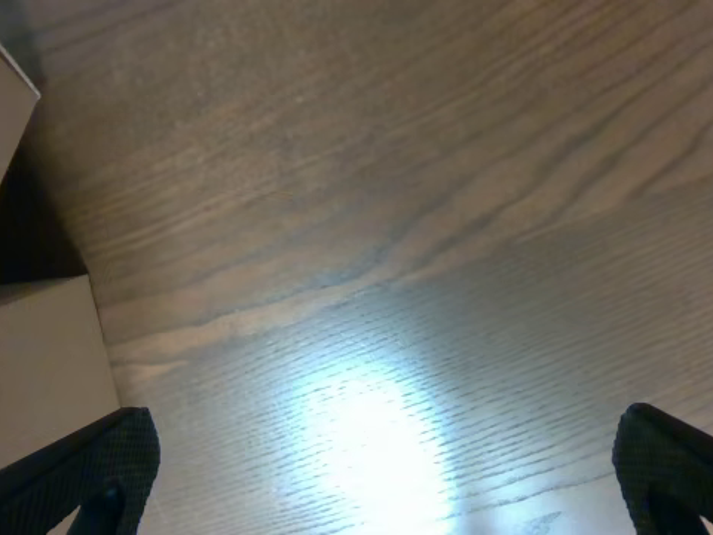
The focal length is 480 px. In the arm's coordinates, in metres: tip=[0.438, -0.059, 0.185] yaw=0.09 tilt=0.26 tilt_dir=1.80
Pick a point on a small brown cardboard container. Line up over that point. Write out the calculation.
Small brown cardboard container: at (20, 355)
Going straight down, the gripper lands at: (397, 269)
Offset right in the image: about -0.182 m
Offset up in the image: about -0.034 m
Image right, in the arm's axes = (cos(yaw), sin(yaw)) = (cos(0.09), sin(0.09)) = (0.996, 0.090)
Image up, in the arm's axes = (-sin(yaw), cos(yaw)) = (-0.090, 0.996)
Move = offset right * image right + offset up * image up = -0.182 * (0.996, 0.090) + (-0.034) * (-0.090, 0.996) = (-0.178, -0.050) m
Target = tip + move = (0.438, -0.059) + (-0.178, -0.050) = (0.260, -0.109) m
Length of the move = sqrt((-0.178)^2 + (-0.050)^2) = 0.185 m
Lined up to begin with (within 0.02 m)? 0.185 >= 0.02, so no
